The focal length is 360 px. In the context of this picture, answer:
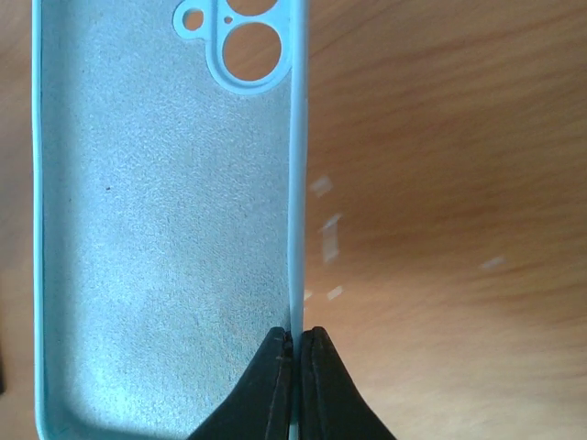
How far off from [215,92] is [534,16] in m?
0.108

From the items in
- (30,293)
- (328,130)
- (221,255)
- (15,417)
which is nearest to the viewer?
(221,255)

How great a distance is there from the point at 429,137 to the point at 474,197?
0.092 feet

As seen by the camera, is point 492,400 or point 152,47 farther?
point 492,400

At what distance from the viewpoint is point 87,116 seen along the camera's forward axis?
97 mm

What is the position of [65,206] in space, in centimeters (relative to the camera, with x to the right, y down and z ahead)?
(-6.4, -0.3, 10.0)

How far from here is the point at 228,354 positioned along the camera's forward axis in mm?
91

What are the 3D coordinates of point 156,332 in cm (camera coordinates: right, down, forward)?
(-3.7, 3.1, 9.7)

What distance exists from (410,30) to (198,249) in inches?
4.58

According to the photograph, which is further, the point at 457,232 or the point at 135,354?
the point at 457,232

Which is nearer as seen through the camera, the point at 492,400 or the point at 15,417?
the point at 492,400

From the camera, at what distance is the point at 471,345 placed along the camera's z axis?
5.10 inches

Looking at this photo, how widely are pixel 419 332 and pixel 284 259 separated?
8.3cm

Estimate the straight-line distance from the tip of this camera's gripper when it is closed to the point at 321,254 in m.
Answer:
0.070

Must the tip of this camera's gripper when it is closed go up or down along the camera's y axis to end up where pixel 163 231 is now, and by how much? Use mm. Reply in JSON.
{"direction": "up", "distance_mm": 29}

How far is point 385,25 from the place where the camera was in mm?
143

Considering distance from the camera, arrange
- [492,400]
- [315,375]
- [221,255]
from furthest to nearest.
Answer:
[492,400], [221,255], [315,375]

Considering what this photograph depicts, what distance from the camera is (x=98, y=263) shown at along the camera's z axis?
0.325ft

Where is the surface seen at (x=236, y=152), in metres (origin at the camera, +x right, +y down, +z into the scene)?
(-0.014, -0.016, 0.087)

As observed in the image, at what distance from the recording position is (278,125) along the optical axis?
0.084 m

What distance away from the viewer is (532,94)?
117 mm

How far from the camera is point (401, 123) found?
0.463 ft

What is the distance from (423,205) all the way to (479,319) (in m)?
0.046

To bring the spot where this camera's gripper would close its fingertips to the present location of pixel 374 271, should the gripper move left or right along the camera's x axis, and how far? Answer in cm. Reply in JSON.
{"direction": "right", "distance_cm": 3.2}

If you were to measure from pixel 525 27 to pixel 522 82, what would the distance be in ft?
0.060

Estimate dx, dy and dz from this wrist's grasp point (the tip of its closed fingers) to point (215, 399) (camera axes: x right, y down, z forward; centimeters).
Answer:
(-2.2, 1.4, -0.4)

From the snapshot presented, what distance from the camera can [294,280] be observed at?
85mm
